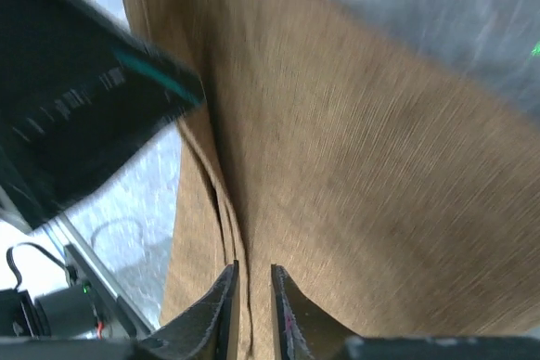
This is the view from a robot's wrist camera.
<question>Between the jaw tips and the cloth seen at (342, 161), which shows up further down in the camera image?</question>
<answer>the jaw tips</answer>
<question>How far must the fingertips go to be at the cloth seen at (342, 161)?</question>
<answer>5.7 centimetres</answer>
